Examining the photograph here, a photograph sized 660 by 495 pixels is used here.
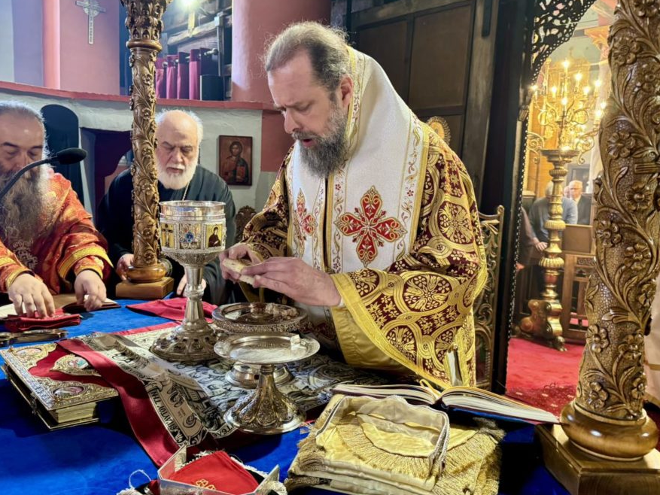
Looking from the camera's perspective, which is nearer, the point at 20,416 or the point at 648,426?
the point at 648,426

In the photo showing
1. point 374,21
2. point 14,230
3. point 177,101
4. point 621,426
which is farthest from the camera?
point 374,21

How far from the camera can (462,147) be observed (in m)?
5.01

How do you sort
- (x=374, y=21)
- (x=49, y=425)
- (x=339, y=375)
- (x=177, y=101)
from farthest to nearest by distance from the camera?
1. (x=374, y=21)
2. (x=177, y=101)
3. (x=339, y=375)
4. (x=49, y=425)

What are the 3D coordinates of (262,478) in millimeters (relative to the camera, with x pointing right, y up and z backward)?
(-145, -494, -1151)

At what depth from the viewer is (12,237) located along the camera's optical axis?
9.47ft

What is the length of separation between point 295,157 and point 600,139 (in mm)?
1490

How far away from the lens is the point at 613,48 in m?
1.18

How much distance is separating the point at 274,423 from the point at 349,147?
1184mm

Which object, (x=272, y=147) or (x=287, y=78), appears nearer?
(x=287, y=78)

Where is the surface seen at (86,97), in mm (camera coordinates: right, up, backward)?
(-1718, 1058, -3745)

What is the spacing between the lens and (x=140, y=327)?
2429 mm

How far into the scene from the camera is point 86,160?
3782 mm

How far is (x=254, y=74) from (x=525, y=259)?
3998mm

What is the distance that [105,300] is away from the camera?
110 inches

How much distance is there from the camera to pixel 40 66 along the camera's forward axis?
29.0ft

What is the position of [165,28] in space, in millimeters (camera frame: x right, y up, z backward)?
(-2739, 3663, -8877)

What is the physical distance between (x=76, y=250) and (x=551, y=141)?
6.21m

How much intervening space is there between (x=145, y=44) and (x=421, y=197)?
1.98 meters

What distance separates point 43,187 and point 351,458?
8.71ft

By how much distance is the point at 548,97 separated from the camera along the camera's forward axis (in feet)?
22.0

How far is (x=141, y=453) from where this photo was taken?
1305 mm

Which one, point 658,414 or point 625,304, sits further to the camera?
point 658,414
